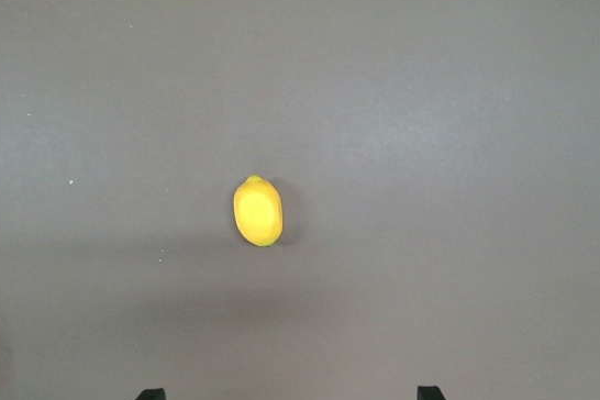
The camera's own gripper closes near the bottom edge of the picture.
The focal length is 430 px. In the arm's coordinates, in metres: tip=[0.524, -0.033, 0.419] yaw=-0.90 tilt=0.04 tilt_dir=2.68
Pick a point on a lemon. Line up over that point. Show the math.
Lemon: pixel (257, 200)
Spot straight below the gripper: (320, 242)
Offset right in the image ~ -0.075 m
Offset up in the image ~ 0.060 m
Image right, in the arm's axes = (cos(yaw), sin(yaw)) = (cos(-0.90), sin(-0.90)) = (0.622, -0.783)
Image up, in the arm's axes = (-sin(yaw), cos(yaw)) = (0.783, 0.622)
Move = offset right * image right + offset up * image up = -0.075 * (0.622, -0.783) + 0.060 * (0.783, 0.622) = (0.000, 0.096) m
Target = tip + move = (0.524, -0.033) + (0.000, 0.096) = (0.524, 0.063) m
Distance to move = sqrt(0.000**2 + 0.096**2) = 0.096 m
Lined up to begin with (within 0.02 m)? 0.096 >= 0.02, so no
